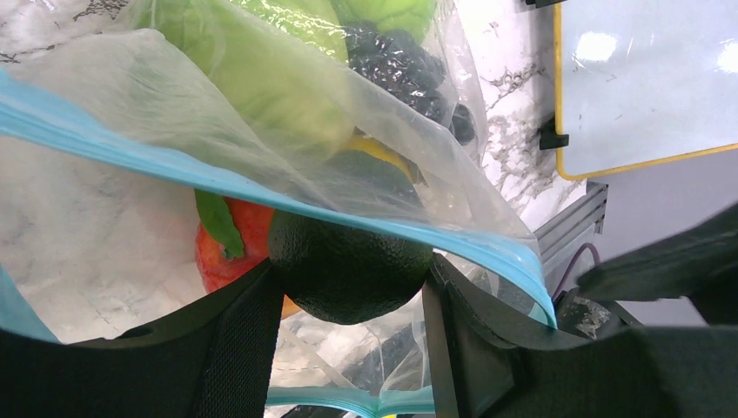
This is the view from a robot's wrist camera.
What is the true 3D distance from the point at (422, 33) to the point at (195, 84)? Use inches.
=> 4.8 in
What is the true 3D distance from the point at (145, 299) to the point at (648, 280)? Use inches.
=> 9.5 in
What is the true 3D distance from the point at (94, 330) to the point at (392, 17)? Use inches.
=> 8.8 in
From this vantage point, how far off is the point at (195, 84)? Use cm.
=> 13.5 cm
